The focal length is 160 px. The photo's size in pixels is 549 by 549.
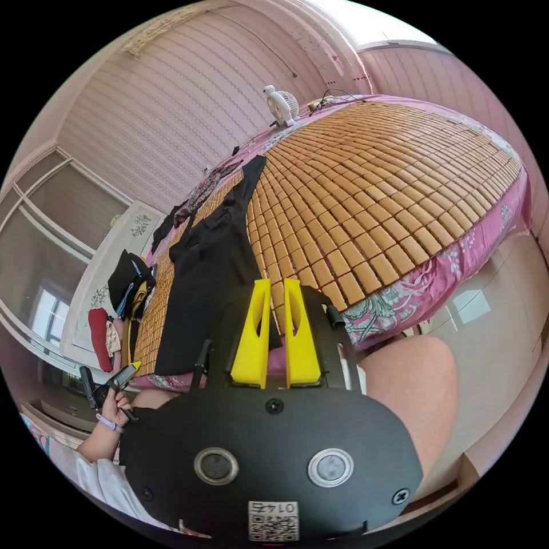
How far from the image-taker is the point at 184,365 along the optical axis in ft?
0.94

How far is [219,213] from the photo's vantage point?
53.1 cm

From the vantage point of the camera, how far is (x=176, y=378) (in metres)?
0.32

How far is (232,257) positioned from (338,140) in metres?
0.43

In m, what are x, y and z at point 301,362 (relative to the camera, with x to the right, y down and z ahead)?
(0.012, 0.035, 0.063)

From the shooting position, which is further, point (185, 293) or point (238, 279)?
point (185, 293)

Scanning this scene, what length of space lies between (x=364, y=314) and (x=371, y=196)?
0.18 meters

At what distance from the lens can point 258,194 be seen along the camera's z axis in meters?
0.42

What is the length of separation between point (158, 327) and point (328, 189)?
62.5 cm

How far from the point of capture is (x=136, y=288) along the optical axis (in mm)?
588

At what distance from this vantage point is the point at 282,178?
0.39 meters

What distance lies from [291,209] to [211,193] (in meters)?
0.75

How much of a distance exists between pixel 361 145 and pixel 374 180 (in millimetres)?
157

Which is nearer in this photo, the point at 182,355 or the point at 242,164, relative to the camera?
the point at 182,355

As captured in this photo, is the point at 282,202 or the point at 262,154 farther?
the point at 262,154

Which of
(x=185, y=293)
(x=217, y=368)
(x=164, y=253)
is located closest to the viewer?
(x=217, y=368)

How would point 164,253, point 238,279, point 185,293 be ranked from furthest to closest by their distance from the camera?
1. point 164,253
2. point 185,293
3. point 238,279

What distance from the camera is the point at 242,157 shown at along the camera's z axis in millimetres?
831

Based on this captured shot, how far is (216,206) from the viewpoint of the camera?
600 mm

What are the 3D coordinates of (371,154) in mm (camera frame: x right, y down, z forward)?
(206, -258, 234)

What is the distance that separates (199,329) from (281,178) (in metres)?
0.42

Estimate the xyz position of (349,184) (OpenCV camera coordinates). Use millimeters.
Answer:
(135, -166, 235)

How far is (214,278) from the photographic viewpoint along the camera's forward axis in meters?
0.34
